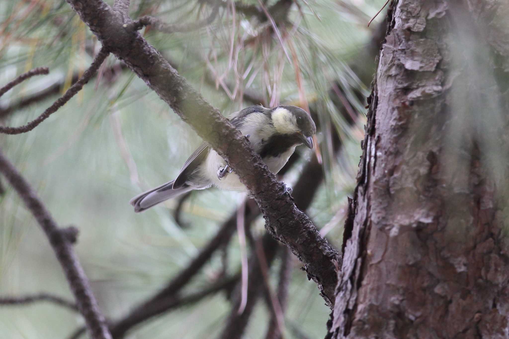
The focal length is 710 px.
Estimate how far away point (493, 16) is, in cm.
29.0
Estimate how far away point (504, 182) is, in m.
0.284
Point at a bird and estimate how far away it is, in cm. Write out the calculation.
Location: (260, 137)
Edges: (135, 207), (309, 116)
Size in pixels = √((309 − 135)² + (207 − 116)²) = 196 px
Physical size ≈ 12.5 cm
Depth = focal length × physical size ÷ size in pixels = 710 × 12.5 ÷ 196 = 45.3 cm
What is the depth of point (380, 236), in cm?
28.7
